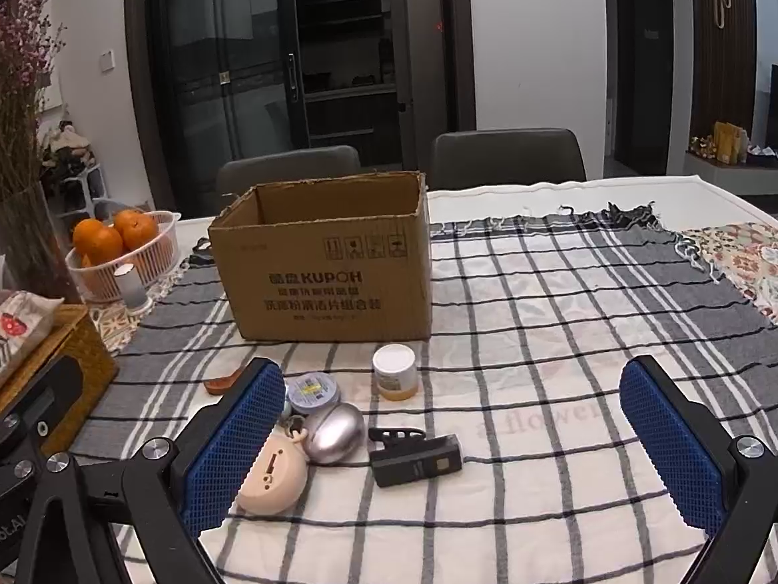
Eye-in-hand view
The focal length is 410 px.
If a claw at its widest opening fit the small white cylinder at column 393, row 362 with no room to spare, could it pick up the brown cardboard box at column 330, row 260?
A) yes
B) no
B
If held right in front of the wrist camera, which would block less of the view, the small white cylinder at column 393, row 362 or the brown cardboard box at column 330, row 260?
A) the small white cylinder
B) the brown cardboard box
A
